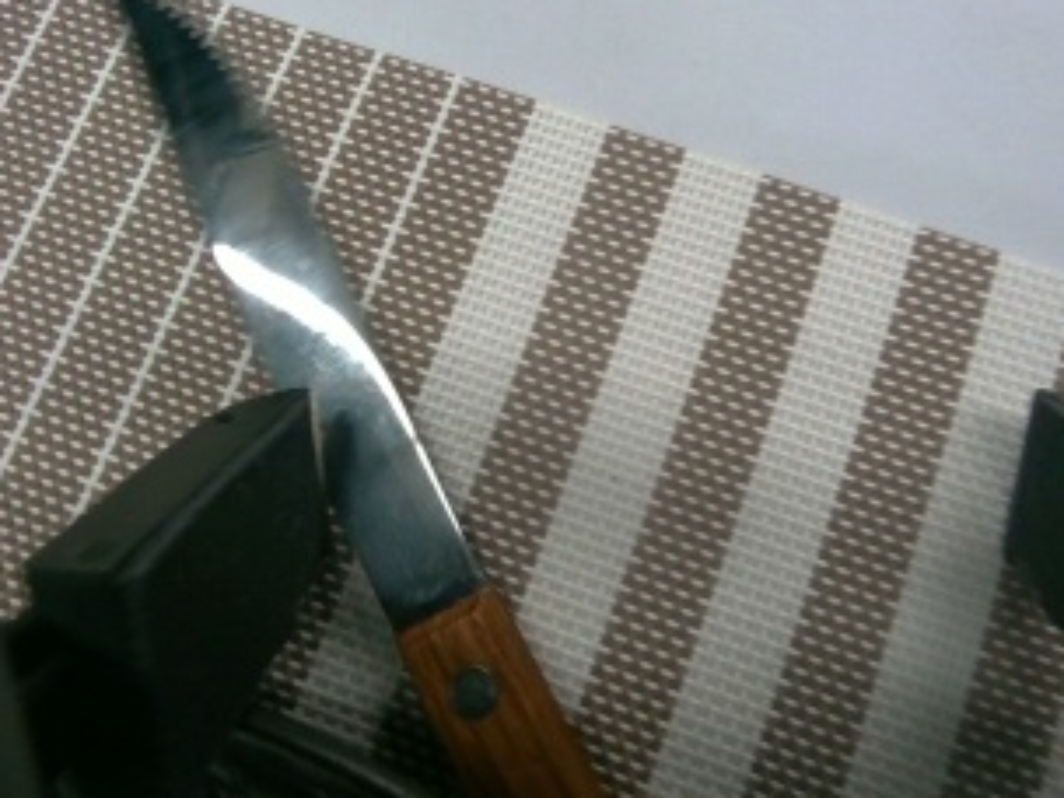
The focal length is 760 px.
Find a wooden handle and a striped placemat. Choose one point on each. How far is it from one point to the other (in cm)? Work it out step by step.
Wooden handle: pixel (509, 736), depth ≈ 8.5 cm
Striped placemat: pixel (722, 369), depth ≈ 10.2 cm
Offset across the image ≈ 4.9 cm
Depth offset = 10.2 - 8.5 = 1.7 cm
Total distance = √(offset across the image² + depth offset²) = √(4.9² + 1.7²) = 5.2 cm
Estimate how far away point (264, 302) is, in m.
0.105
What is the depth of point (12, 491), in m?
0.102
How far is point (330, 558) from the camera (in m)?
0.098
